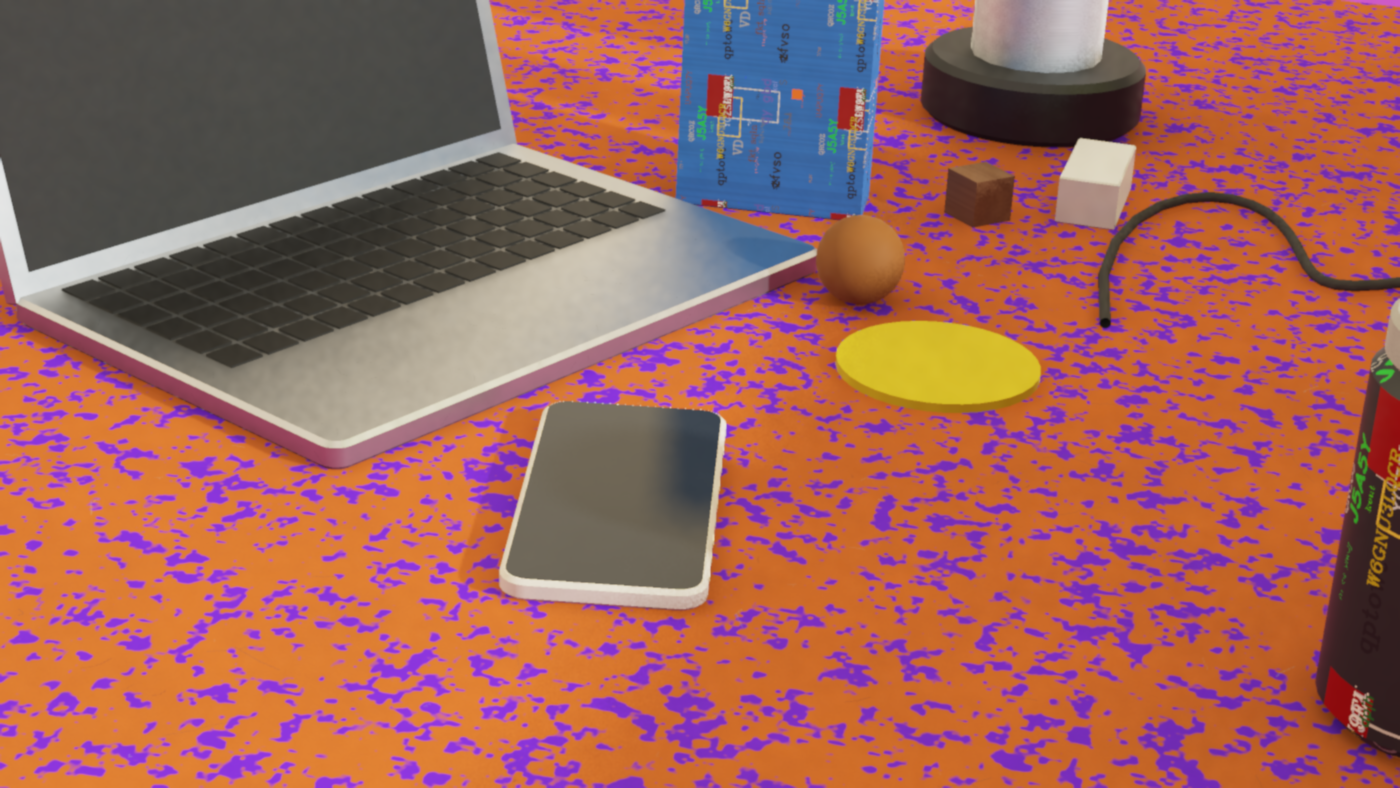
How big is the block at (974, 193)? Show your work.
Physical size ≈ 3.2 cm
Edge pixels: (946, 191), (1012, 198)
Size in the image = sqrt((1012 - 946)^2 + (198 - 191)^2) = 66 px
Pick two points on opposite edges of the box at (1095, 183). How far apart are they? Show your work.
Physical size ≈ 3.5 cm
Edge pixels: (1060, 179), (1130, 188)
Size in the image = sqrt((1130 - 1060)^2 + (188 - 179)^2) = 71 px
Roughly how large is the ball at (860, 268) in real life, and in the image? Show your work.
Physical size ≈ 3.9 cm
Edge pixels: (860, 215), (860, 303)
Size in the image = 303 - 215 = 88 px
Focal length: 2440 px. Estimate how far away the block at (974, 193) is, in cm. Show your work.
Distance = focal length * physical size / size in the image = 2440 * 3.2 / 66 = 118.3 cm
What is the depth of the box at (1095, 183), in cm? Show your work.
Distance = focal length * physical size / size in the image = 2440 * 3.5 / 71 = 120.3 cm
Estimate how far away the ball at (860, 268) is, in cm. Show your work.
Distance = focal length * physical size / size in the image = 2440 * 3.9 / 88 = 108.1 cm
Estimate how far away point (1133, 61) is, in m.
1.34
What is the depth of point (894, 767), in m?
0.75
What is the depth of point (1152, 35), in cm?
151.5
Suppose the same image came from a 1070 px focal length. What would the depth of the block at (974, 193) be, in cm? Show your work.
Distance = focal length * physical size / size in the image = 1070 * 3.2 / 66 = 51.9 cm
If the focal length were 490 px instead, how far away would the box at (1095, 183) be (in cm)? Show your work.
Distance = focal length * physical size / size in the image = 490 * 3.5 / 71 = 24.2 cm
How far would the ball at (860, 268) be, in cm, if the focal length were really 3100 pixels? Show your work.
Distance = focal length * physical size / size in the image = 3100 * 3.9 / 88 = 137.4 cm
